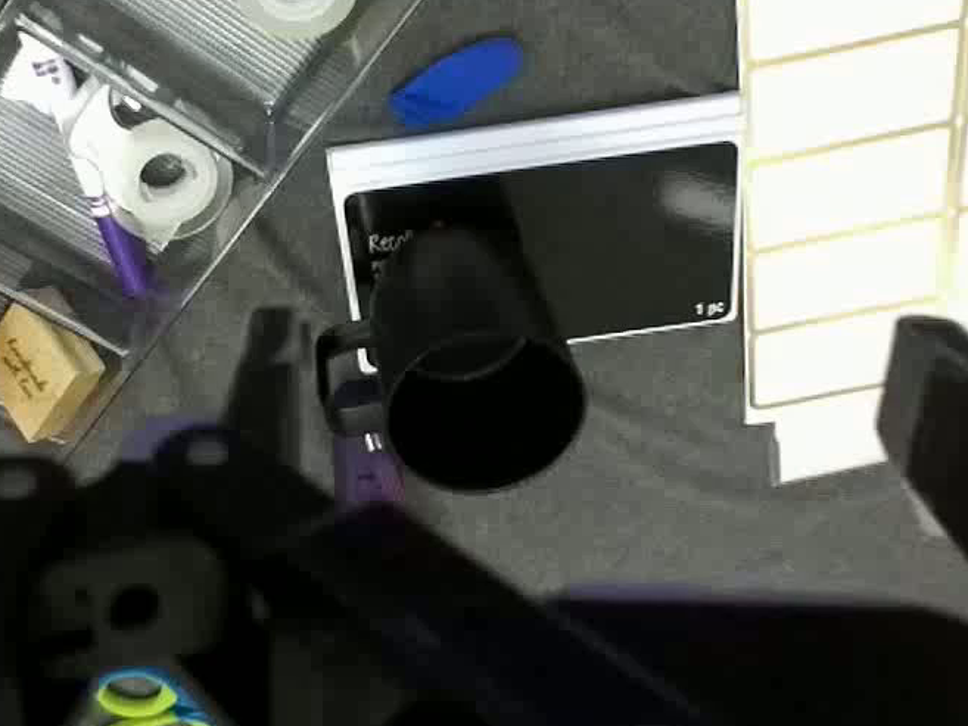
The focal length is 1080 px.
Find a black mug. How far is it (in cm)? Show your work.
Position in the image: (481, 382)
Opposite edges: (376, 286), (563, 451)
Span in pixels = √((563 − 376)² + (451 − 286)²) = 249 px
Real span ≈ 11.0 cm
Depth = focal length × real span / span in pixels = 1080 × 11.0 / 249 = 47.7 cm
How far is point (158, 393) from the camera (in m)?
0.566
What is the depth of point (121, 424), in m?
0.574
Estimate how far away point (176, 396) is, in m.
0.568
